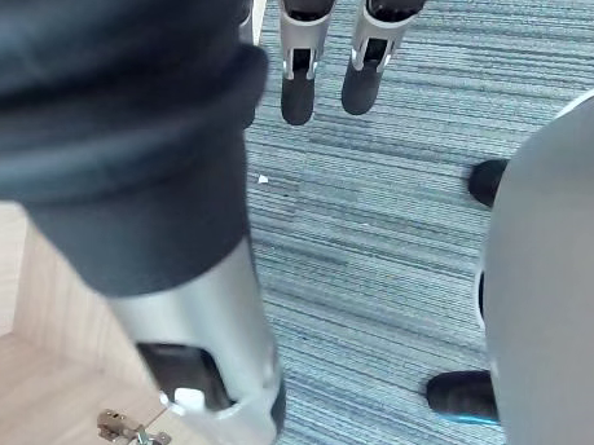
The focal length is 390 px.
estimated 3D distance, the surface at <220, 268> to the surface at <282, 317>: 612 millimetres
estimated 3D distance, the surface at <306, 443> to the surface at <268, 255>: 309 millimetres
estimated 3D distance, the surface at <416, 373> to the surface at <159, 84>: 644 millimetres
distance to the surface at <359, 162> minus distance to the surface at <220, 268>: 549 millimetres
